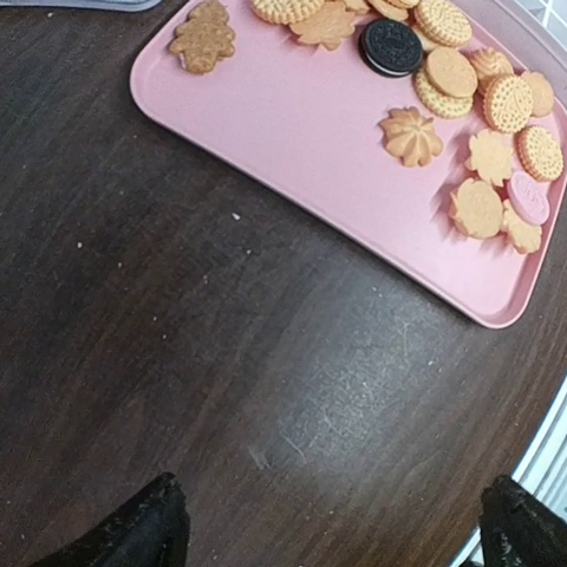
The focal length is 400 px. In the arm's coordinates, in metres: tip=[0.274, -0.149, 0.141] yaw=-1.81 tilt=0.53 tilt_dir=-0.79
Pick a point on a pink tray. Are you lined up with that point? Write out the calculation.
Pink tray: at (289, 111)
Where the gripper would land: (266, 392)
Gap right in the picture ≈ 0.010 m
Gap up in the picture ≈ 0.168 m
Picture right, in the arm's axes = (cos(yaw), sin(yaw)) = (cos(-1.81), sin(-1.81)) = (-0.237, -0.972)
Picture up, in the arm's axes = (-sin(yaw), cos(yaw)) = (0.972, -0.237)
Move = gap right × picture right + gap up × picture up = 0.010 × (-0.237, -0.972) + 0.168 × (0.972, -0.237) = (0.161, -0.050) m
Goal = tip + move = (0.274, -0.149) + (0.161, -0.050) = (0.435, -0.199) m
Distance to move = √(0.161² + (-0.050)²) = 0.169 m
Lined up (within 0.02 m)? 0.169 ≥ 0.02, so no
